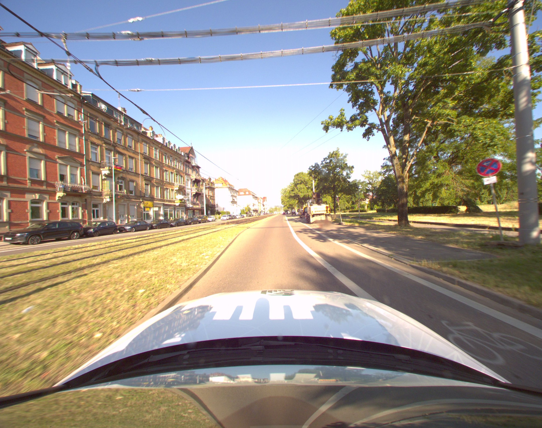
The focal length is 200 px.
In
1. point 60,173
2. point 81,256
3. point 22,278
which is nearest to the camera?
point 22,278

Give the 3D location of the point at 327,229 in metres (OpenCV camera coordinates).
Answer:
(4.72, 1.47, 18.29)

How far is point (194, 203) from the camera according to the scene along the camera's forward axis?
52804 mm

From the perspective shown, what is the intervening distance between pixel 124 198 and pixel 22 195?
412 inches

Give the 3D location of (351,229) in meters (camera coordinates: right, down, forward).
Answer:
(6.31, 1.32, 16.60)

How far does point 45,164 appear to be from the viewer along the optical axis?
20.0m

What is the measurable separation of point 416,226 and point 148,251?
16419mm

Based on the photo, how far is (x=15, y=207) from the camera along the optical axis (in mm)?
17598

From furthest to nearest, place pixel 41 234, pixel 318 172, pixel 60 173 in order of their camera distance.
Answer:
pixel 318 172, pixel 60 173, pixel 41 234

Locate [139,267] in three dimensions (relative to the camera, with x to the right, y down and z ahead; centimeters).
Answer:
(-364, 147, 547)

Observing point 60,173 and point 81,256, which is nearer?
point 81,256

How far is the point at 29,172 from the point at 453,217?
124 feet

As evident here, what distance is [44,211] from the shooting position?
19.8 m

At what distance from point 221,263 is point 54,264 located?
5511 mm

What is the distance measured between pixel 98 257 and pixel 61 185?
69.0ft

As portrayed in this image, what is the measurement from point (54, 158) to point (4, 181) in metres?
4.76

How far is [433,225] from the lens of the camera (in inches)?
575

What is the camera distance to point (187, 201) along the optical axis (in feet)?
164

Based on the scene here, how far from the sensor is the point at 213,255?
705 cm

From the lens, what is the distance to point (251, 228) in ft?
73.3

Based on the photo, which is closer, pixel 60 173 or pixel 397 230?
pixel 397 230

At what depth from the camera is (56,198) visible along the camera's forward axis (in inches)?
820

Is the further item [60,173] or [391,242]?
[60,173]
